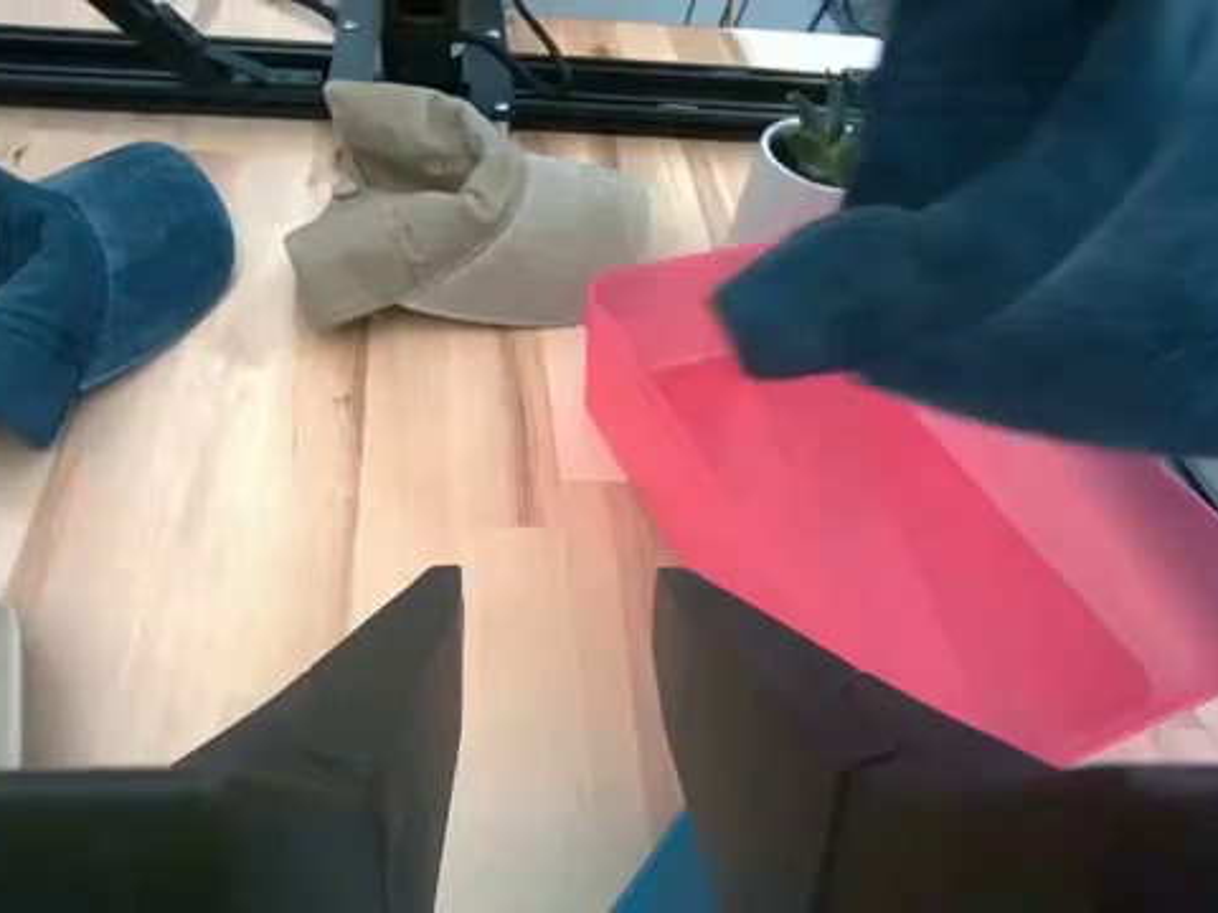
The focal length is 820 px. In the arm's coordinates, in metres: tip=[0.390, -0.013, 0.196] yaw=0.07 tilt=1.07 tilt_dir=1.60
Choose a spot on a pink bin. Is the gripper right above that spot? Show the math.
Pink bin: pixel (902, 571)
Spot straight below the gripper: below the image
Error right in the image ≈ 0.185 m
Error up in the image ≈ 0.141 m
Image right, in the arm's axes = (cos(yaw), sin(yaw)) = (cos(0.07), sin(0.07)) = (0.998, 0.070)
Image up, in the arm's axes = (-sin(yaw), cos(yaw)) = (-0.070, 0.998)
Move = error right · image right + error up · image up = 0.185 · (0.998, 0.070) + 0.141 · (-0.070, 0.998) = (0.175, 0.154) m
New position = tip + move = (0.390, -0.013) + (0.175, 0.154) = (0.565, 0.141) m
Distance to move = √(0.175² + 0.154²) = 0.233 m
Lined up (within 0.02 m)? 0.233 ≥ 0.02, so no
